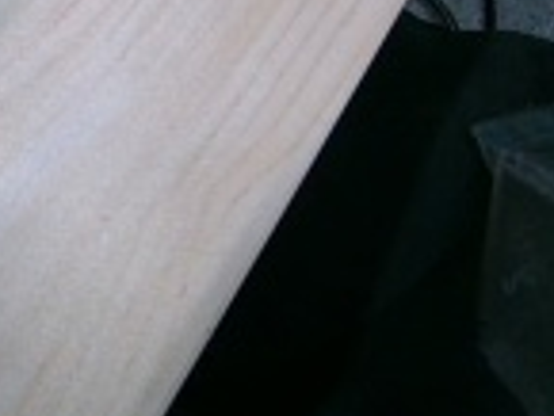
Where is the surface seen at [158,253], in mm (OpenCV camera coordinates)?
(-19, 7, 129)

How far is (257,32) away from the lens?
0.15 m

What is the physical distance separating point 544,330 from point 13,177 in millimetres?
78

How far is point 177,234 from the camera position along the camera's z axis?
0.430ft

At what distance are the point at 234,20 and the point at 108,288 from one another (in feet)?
0.19

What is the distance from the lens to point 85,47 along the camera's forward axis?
14.1 centimetres

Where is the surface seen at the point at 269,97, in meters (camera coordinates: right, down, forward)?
(-0.002, -0.020, 0.147)

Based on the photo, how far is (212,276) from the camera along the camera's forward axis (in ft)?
0.43

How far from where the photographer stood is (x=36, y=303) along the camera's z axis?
0.12 meters

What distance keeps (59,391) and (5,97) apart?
49 mm

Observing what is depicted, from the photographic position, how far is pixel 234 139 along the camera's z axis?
14.2 centimetres

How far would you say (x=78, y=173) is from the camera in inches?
5.13

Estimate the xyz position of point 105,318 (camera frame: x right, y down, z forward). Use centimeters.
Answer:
(-2.5, 1.6, 12.2)

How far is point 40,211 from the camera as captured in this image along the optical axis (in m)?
0.13

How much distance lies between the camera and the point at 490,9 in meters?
1.24

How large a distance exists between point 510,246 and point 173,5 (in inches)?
3.15

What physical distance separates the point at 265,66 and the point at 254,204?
2.8 cm
